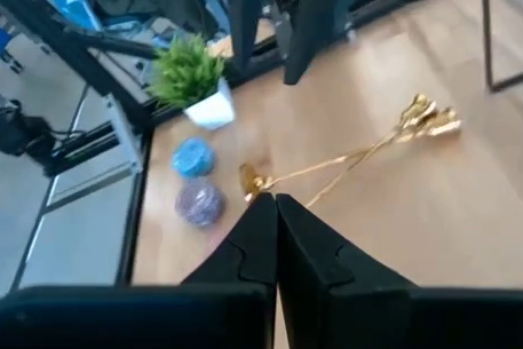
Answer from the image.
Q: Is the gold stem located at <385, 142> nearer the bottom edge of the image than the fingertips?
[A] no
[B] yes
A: [A]
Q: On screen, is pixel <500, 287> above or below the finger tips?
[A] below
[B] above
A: [A]
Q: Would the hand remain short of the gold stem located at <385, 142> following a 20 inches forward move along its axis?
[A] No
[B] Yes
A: [A]
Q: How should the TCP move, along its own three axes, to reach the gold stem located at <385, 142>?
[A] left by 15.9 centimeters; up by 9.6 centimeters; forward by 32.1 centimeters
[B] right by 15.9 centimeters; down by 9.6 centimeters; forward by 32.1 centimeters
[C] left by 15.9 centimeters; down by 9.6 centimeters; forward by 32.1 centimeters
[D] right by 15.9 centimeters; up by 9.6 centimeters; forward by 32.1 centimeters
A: [B]
